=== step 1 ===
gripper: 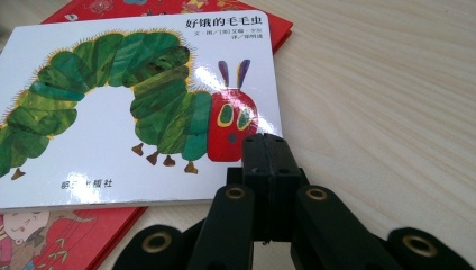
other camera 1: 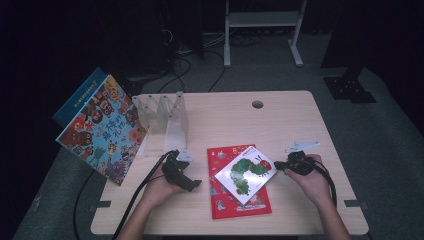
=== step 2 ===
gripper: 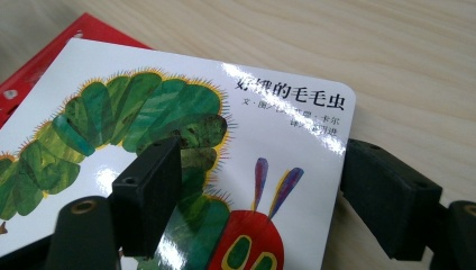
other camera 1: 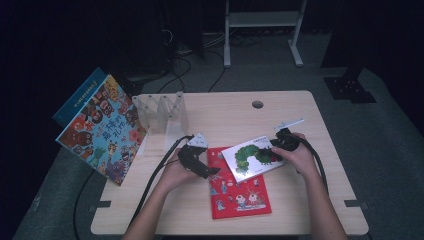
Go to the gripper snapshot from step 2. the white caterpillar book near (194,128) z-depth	0.10 meters.
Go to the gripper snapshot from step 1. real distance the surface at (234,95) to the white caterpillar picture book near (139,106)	0.06 meters.
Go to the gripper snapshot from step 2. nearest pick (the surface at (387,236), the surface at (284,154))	The surface at (387,236).
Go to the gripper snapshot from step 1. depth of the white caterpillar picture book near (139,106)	0.14 meters.
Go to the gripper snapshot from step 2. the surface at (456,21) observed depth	0.14 meters.
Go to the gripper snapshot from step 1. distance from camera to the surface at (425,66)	0.16 meters.
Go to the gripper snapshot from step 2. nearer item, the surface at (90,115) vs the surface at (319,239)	The surface at (319,239).
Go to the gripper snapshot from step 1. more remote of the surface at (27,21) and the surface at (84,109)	The surface at (27,21).
